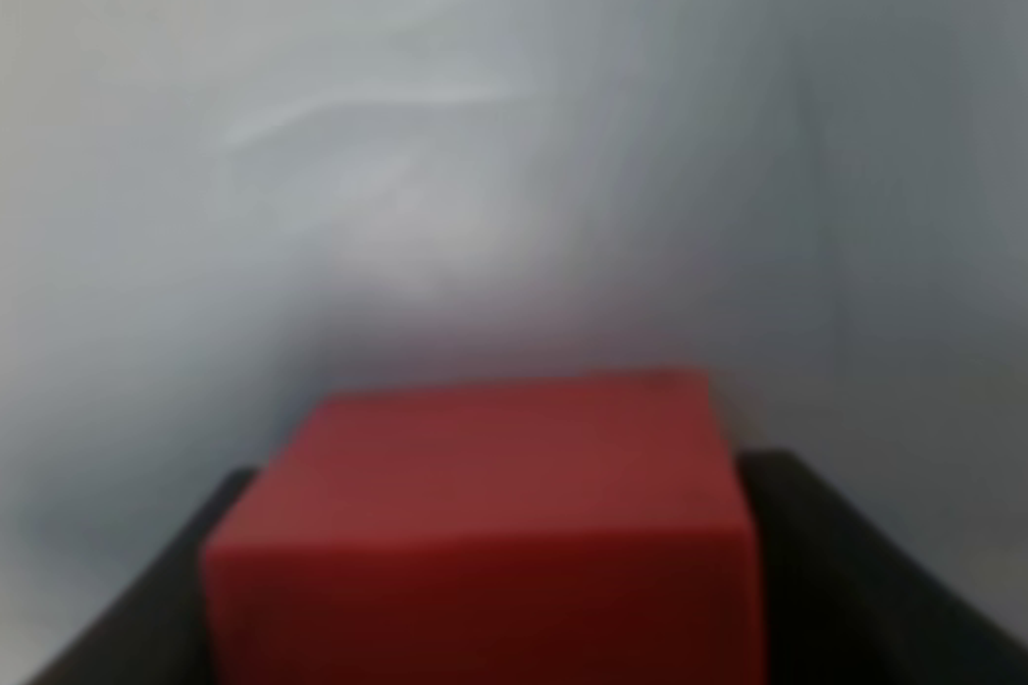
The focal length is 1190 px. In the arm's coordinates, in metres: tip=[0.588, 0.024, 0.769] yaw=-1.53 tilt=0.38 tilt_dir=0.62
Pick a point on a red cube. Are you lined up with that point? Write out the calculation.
Red cube: at (477, 526)
Going straight down, the gripper lands at: (485, 519)
Gap right in the image ~ 0.002 m
Gap up in the image ~ 0.006 m
Image right, in the arm's axes = (cos(yaw), sin(yaw)) = (cos(-1.53), sin(-1.53)) = (0.041, -0.999)
Image up, in the arm's axes = (-sin(yaw), cos(yaw)) = (0.999, 0.041)
Move = gap right * image right + gap up * image up = 0.002 * (0.041, -0.999) + 0.006 * (0.999, 0.041) = (0.006, -0.002) m
Goal = tip + move = (0.588, 0.024) + (0.006, -0.002) = (0.594, 0.022) m
Length of the move = sqrt(0.006**2 + (-0.002)**2) = 0.006 m
Lined up (within 0.02 m)? 0.006 < 0.02, so yes
